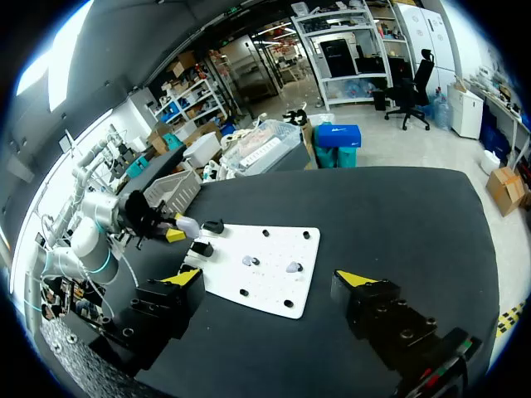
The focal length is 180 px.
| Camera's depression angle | 39 degrees |
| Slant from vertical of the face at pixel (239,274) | 90 degrees |
